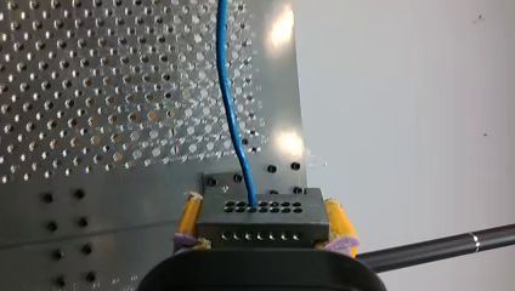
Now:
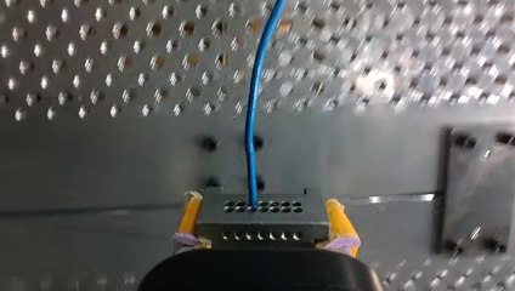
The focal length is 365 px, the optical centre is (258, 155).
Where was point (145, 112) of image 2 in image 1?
[4, 181]
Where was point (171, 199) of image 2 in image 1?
[25, 237]
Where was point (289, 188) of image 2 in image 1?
[107, 221]
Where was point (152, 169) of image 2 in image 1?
[10, 217]
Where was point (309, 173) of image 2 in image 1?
[118, 210]
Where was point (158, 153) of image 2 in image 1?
[14, 206]
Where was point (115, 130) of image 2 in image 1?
out of view
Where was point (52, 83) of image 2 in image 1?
out of view
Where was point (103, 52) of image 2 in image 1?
out of view
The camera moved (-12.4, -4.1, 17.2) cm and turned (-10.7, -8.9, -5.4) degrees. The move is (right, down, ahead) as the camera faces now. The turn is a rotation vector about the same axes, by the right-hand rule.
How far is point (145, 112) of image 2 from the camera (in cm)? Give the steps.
Match in image 1: (4, 181)
Lens distortion: small
Without the rotation = (4, 181) rotated by (10.7, 8.9, 5.4) degrees = (80, 94)
Disparity in x = 80 - 145 = -65 px
Pixels from centre = 80 - 258 = -178 px
Depth = (focal length * move right - pixels from centre * move ahead) / disparity = (365 * (-12.4) - (-178) * 17.2) / (-65) = (-4526 - (-3061.6)) / (-65) = -1464.4 / (-65) = 22.5 cm
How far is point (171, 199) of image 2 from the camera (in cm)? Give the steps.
Match in image 1: (25, 237)
Lens distortion: small
Without the rotation = (25, 237) rotated by (10.7, 8.9, 5.4) degrees = (99, 146)
Disparity in x = 99 - 171 = -72 px
Pixels from centre = 99 - 258 = -159 px
Depth = (focal length * move right - pixels from centre * move ahead) / disparity = (365 * (-12.4) - (-159) * 17.2) / (-72) = (-4526 - (-2734.8)) / (-72) = -1791.2 / (-72) = 24.9 cm
